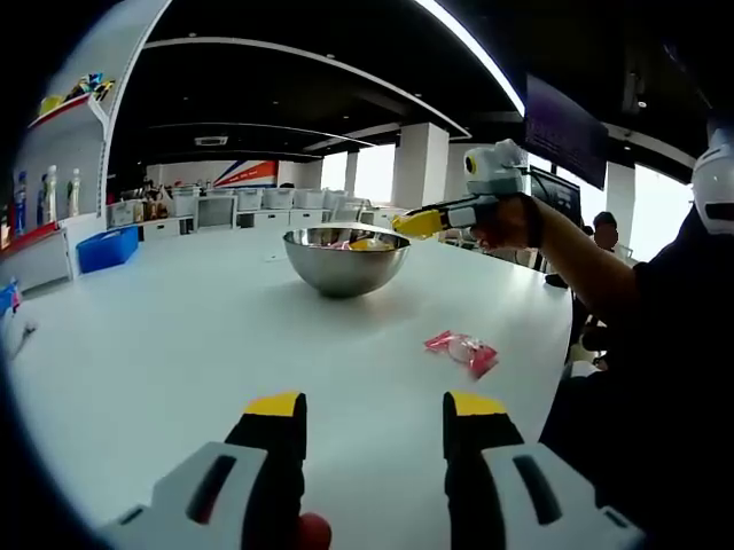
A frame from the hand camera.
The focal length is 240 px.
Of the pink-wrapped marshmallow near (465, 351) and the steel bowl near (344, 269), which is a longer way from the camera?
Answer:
That's the steel bowl.
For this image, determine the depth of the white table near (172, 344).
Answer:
0.19 m, roughly.
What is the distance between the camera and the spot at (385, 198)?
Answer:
I'd estimate 5.38 m.
